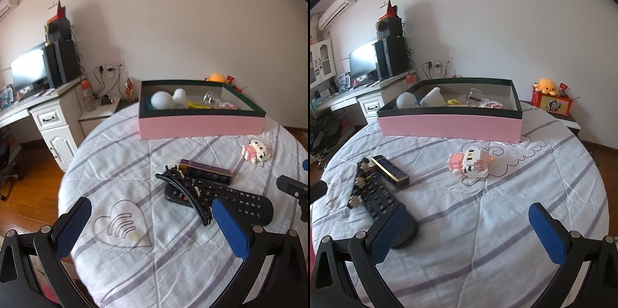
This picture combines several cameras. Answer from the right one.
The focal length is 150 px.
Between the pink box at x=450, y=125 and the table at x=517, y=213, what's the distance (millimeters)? Around 168 mm
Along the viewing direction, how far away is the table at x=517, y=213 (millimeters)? Around 138 mm
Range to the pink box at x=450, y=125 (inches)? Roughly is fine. Around 9 in
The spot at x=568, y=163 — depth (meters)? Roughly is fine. Around 0.18 m
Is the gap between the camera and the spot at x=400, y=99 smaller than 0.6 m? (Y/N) Y
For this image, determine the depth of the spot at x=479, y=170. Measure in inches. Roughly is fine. Around 7 in
